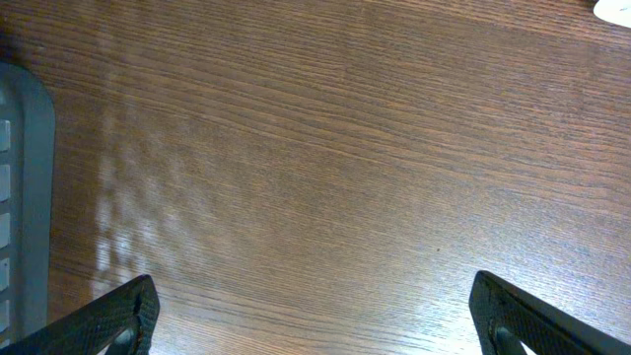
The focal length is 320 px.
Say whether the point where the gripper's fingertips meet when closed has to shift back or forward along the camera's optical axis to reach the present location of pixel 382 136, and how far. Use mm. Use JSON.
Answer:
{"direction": "forward", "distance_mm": 139}

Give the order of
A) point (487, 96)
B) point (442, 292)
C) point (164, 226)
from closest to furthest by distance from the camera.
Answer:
point (487, 96) → point (442, 292) → point (164, 226)

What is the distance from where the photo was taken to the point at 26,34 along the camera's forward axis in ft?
0.84

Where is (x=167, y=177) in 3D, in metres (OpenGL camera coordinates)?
(-0.123, 0.001, -0.263)

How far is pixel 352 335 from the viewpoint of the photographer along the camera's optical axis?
0.27 m

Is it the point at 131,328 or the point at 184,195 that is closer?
the point at 131,328

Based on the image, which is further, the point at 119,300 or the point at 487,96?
the point at 487,96

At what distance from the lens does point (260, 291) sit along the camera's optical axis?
0.889 feet

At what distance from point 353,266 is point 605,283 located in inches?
7.26

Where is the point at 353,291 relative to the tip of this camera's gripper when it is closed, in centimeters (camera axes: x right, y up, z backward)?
(3.1, -5.8, -16.5)

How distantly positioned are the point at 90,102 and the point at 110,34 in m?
0.06

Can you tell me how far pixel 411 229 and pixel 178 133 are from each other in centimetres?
19.7

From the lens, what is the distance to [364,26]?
221 millimetres

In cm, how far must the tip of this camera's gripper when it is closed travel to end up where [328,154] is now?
15.6

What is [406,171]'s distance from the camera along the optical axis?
23.6 centimetres

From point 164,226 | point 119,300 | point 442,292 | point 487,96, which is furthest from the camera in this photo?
point 164,226

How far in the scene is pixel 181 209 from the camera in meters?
0.27

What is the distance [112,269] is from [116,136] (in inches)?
4.78

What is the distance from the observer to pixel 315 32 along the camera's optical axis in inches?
8.92

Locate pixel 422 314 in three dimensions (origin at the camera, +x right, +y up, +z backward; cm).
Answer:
(8.5, -10.9, -25.6)

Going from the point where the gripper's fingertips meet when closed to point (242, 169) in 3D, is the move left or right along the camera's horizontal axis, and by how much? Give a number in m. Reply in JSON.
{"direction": "left", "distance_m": 0.058}

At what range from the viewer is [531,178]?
8.89 inches

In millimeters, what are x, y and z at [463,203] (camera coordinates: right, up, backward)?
(109, -18, -235)

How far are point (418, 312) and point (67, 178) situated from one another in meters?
0.32

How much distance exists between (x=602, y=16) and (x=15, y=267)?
450 mm

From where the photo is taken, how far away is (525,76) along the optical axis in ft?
0.70

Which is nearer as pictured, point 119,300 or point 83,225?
point 119,300
